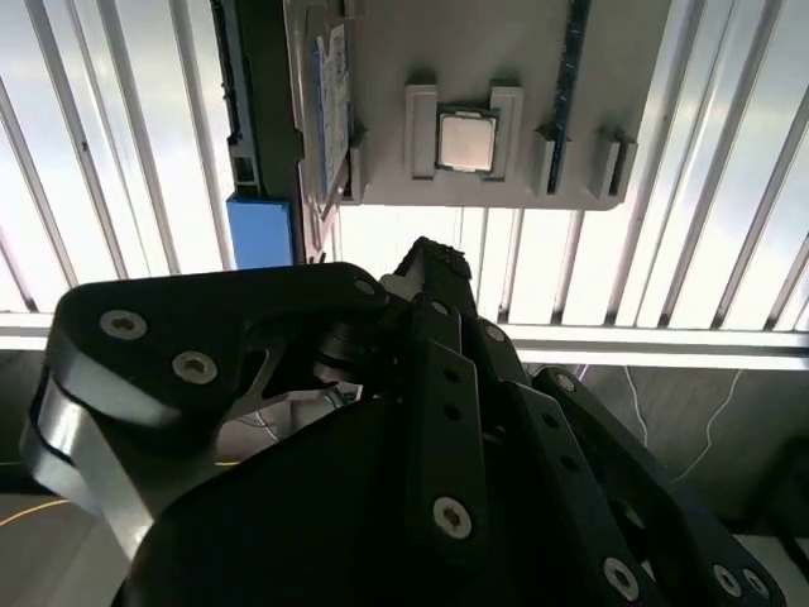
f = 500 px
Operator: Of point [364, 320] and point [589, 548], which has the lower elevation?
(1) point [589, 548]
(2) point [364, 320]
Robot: 2
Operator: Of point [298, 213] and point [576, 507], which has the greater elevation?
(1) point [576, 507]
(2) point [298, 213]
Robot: 1
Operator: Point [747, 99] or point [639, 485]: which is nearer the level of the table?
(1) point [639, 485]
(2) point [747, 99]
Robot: 2
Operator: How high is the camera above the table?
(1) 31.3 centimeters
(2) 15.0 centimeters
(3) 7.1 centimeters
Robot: 1
